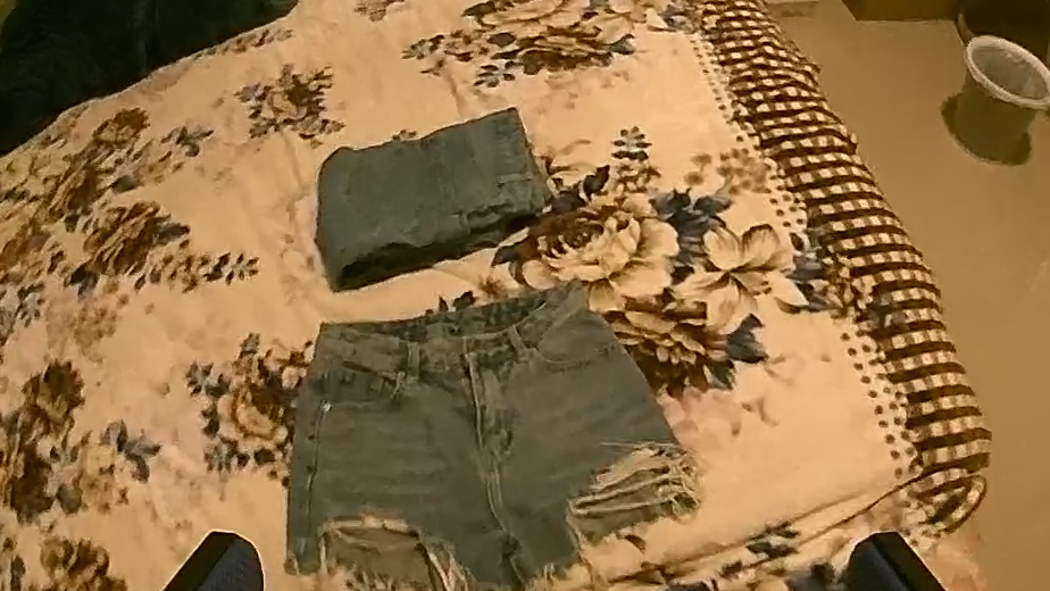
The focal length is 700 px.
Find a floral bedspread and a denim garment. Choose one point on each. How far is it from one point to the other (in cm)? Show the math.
Floral bedspread: pixel (119, 300), depth ≈ 89.7 cm
Denim garment: pixel (403, 202), depth ≈ 87.8 cm
Gap in the image plane ≈ 46.8 cm
Depth gap = 89.7 - 87.8 = 1.9 cm
Distance = √(gap in the image plane² + depth gap²) = √(46.8² + 1.9²) = 46.8 cm
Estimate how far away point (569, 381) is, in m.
0.763
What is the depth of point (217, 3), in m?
1.178
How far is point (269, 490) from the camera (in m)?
0.735
